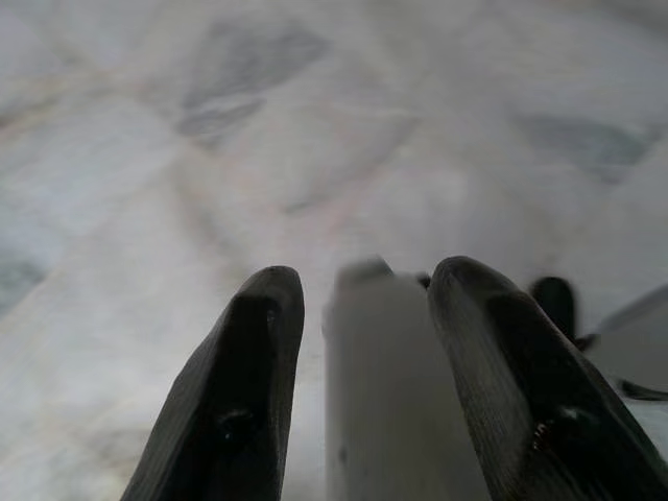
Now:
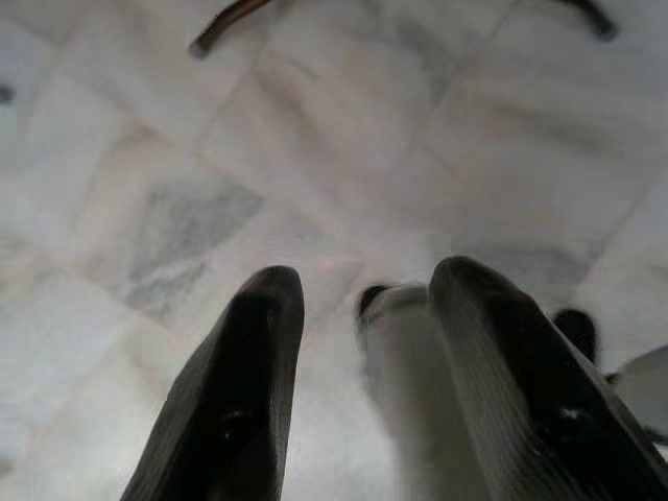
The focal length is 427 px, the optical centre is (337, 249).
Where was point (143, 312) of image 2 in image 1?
[192, 141]
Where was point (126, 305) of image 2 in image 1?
[177, 131]
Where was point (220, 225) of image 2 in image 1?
[280, 65]
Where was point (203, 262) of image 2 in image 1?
[259, 99]
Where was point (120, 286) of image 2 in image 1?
[173, 112]
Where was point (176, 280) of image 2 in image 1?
[229, 113]
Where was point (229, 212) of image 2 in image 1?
[290, 53]
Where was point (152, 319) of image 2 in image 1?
[200, 149]
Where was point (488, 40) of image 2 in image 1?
out of view
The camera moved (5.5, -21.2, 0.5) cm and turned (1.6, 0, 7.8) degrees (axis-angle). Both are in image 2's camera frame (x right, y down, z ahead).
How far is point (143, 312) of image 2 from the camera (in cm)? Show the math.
Match in image 1: (192, 141)
Lens distortion: small
Without the rotation = (192, 141) rotated by (-1.6, 0, -7.8) degrees = (180, 174)
Shift in y = 174 - 312 = -138 px
Pixels from centre = 174 - 249 = -75 px
Depth = (focal length × move down - pixels from centre × move ahead) / shift = (427 × (-21.2) - (-75) × 0.5) / (-138) = (-9052.4 - (-37.5)) / (-138) = -9014.9 / (-138) = 65.3 cm
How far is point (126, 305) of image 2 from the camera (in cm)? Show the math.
Match in image 1: (177, 131)
Lens distortion: small
Without the rotation = (177, 131) rotated by (-1.6, 0, -7.8) degrees = (164, 166)
Shift in y = 166 - 305 = -139 px
Pixels from centre = 166 - 249 = -83 px
Depth = (focal length × move down - pixels from centre × move ahead) / shift = (427 × (-21.2) - (-83) × 0.5) / (-139) = (-9052.4 - (-41.5)) / (-139) = -9010.9 / (-139) = 64.8 cm
